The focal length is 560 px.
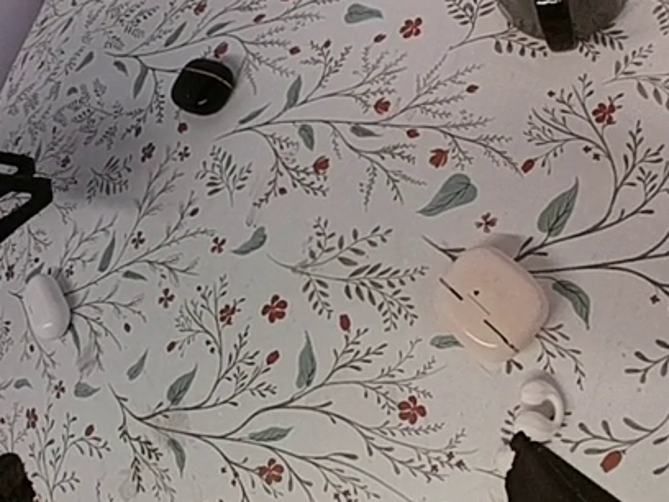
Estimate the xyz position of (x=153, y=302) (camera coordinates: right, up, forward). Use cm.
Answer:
(-12.8, -3.8, 38.2)

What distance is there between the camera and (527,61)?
0.300m

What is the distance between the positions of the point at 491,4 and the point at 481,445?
0.844ft

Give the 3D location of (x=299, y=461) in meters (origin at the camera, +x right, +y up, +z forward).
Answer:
(-0.017, -0.116, 0.292)

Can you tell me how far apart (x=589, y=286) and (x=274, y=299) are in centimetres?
17.9

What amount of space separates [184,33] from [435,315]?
35.3 centimetres

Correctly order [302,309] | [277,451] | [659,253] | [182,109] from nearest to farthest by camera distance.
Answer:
[659,253] < [277,451] < [302,309] < [182,109]

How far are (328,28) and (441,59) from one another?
100mm

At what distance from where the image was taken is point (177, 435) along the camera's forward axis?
0.336 metres

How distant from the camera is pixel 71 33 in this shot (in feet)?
1.972

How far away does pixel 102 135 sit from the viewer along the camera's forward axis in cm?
48.3

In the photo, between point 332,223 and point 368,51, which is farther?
point 368,51

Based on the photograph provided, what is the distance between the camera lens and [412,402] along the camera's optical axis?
27.4cm

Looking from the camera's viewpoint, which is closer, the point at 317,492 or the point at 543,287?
the point at 543,287

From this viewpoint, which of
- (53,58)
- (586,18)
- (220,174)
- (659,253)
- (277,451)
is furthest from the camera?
(53,58)

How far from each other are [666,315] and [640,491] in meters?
0.079

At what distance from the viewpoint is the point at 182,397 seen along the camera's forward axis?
343mm

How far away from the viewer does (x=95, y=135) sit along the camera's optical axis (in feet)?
1.605

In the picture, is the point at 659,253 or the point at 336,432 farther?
the point at 336,432

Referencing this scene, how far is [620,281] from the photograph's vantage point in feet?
0.797

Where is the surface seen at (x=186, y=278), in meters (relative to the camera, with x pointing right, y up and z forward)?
(-0.101, -0.019, 0.374)

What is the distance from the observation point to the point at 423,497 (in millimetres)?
256

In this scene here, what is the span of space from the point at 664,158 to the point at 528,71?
94mm
